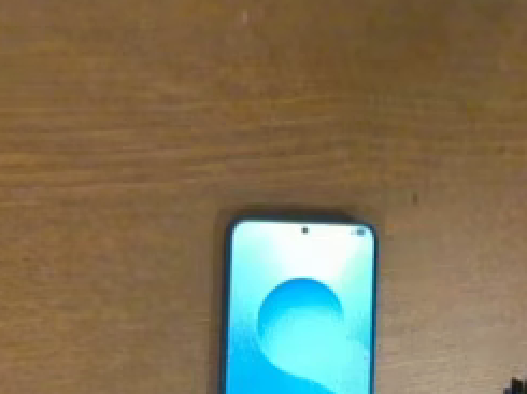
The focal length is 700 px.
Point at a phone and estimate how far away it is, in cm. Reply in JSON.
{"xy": [304, 263], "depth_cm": 33.6}
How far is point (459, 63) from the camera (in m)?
0.374
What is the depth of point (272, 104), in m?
0.349
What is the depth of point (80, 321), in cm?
32.1
